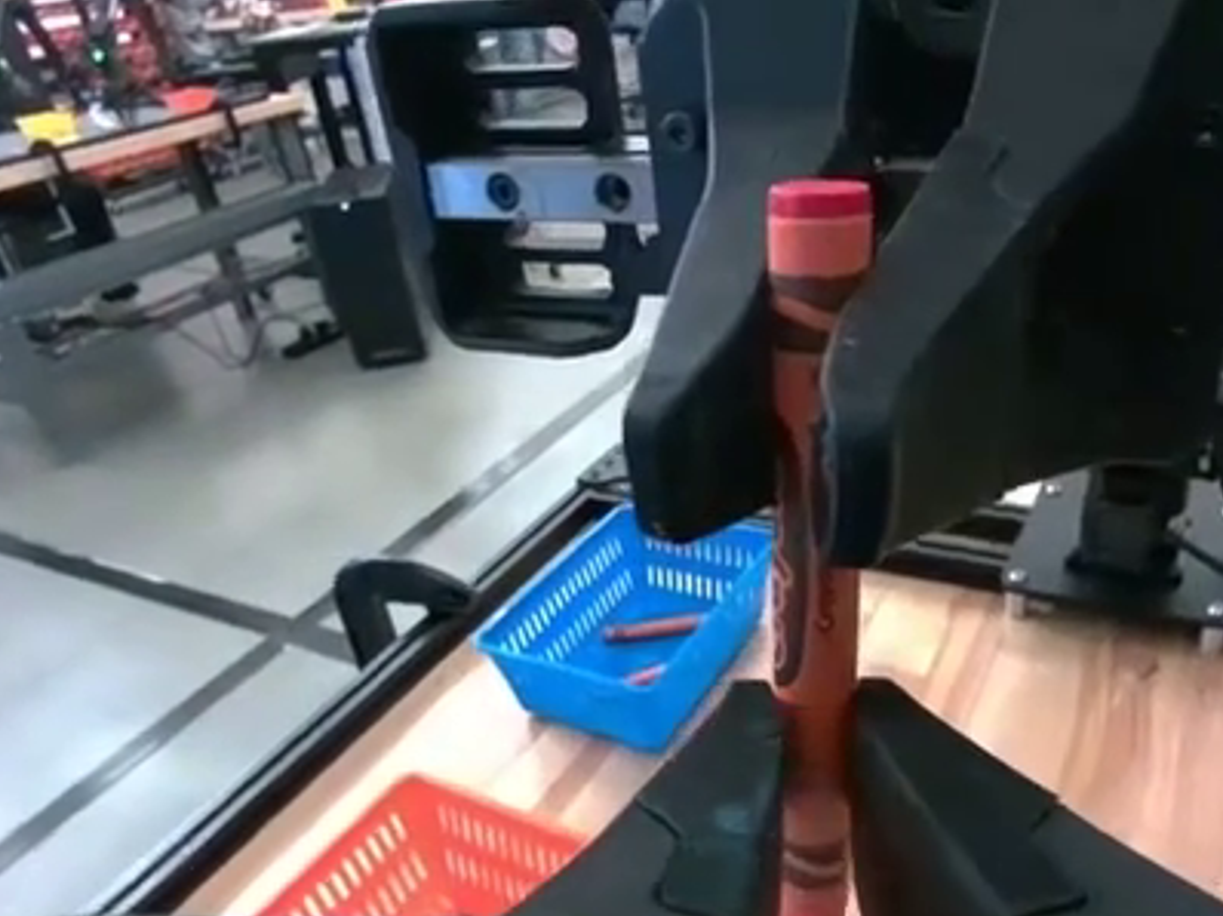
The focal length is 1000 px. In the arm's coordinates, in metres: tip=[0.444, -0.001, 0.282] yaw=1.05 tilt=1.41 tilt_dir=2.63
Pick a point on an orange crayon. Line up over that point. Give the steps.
Orange crayon: pixel (821, 210)
Going straight down, the gripper lands at: (820, 732)
Error right in the image ≈ 0.003 m
Error up in the image ≈ -0.001 m
Image right, in the arm's axes = (cos(yaw), sin(yaw)) = (cos(1.05), sin(1.05)) = (0.498, 0.867)
Image up, in the arm's axes = (-sin(yaw), cos(yaw)) = (-0.867, 0.498)
Move = error right · image right + error up · image up = 0.003 · (0.498, 0.867) + (-0.001) · (-0.867, 0.498) = (0.002, 0.002) m
Goal = tip + move = (0.444, -0.001) + (0.002, 0.002) = (0.446, 0.001) m
Length of the move = √(0.002² + 0.002²) = 0.003 m
Lined up already (within 0.02 m)? 0.003 < 0.02, so yes
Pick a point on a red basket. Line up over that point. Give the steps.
Red basket: pixel (447, 856)
Going straight down, the gripper lands at: (820, 732)
Error right in the image ≈ -0.164 m
Error up in the image ≈ 0.241 m (as if seen from straight overhead; perspective puts the point's pixel below the landing spot)
Image right, in the arm's axes = (cos(yaw), sin(yaw)) = (cos(1.05), sin(1.05)) = (0.498, 0.867)
Image up, in the arm's axes = (-sin(yaw), cos(yaw)) = (-0.867, 0.498)
Move = error right · image right + error up · image up = -0.164 · (0.498, 0.867) + 0.241 · (-0.867, 0.498) = (-0.291, -0.022) m
Goal = tip + move = (0.444, -0.001) + (-0.291, -0.022) = (0.153, -0.023) m
Length of the move = √((-0.291)² + (-0.022)²) = 0.292 m
Lined up already (within 0.02 m)? 0.292 ≥ 0.02, so no
